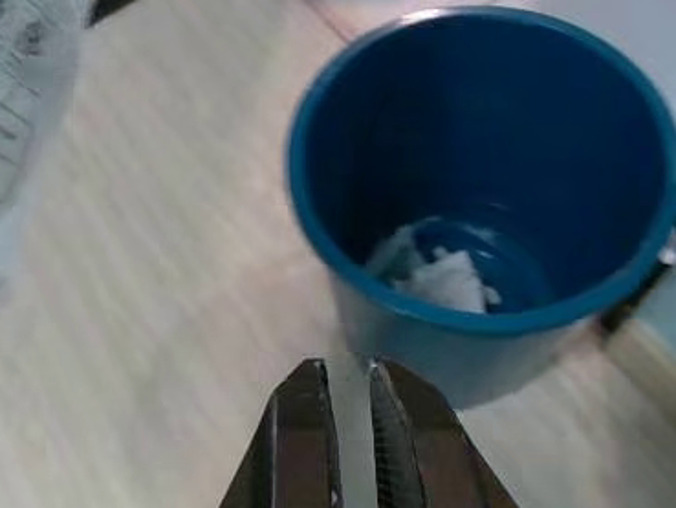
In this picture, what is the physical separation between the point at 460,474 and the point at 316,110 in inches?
20.48

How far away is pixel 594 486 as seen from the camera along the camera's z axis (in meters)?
0.711

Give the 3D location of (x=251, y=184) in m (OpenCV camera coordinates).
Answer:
(-0.104, -0.082, 0.890)

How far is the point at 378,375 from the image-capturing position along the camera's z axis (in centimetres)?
9.8

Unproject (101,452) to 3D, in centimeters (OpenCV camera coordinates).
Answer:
(-24.1, 20.2, 73.8)

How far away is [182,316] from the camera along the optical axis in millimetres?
809

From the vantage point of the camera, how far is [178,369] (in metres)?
0.779

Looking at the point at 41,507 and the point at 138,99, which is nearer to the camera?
the point at 41,507

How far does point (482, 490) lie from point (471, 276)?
2.214 ft

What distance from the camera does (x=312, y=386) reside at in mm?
96

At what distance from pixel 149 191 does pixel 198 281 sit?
0.467 feet

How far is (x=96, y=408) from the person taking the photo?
76.1 centimetres

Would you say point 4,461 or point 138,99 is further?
point 138,99

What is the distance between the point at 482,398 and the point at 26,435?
46.6cm

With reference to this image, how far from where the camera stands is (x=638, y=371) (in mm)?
753

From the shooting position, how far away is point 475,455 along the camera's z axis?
0.081 metres

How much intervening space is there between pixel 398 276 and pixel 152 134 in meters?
0.377

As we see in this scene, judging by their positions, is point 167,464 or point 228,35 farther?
point 228,35

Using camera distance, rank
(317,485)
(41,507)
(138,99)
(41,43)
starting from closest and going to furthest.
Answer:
(317,485)
(41,43)
(41,507)
(138,99)

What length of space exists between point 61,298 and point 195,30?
0.414 meters

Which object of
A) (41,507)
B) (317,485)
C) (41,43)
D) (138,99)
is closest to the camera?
(317,485)

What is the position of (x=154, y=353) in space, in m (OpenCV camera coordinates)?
(-0.198, 0.107, 0.789)

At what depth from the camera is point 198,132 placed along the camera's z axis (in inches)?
36.61
